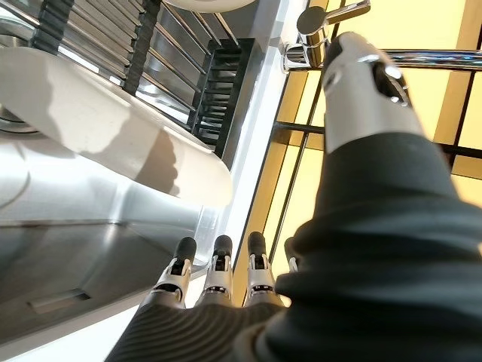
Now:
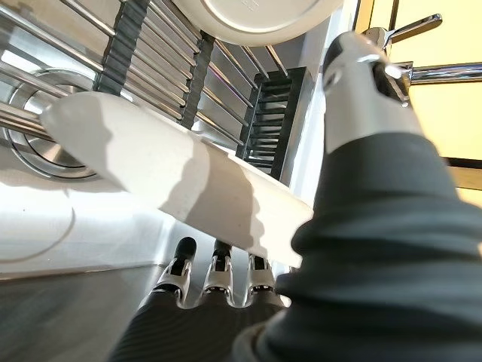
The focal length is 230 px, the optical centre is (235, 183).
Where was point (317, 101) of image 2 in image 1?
[266, 73]
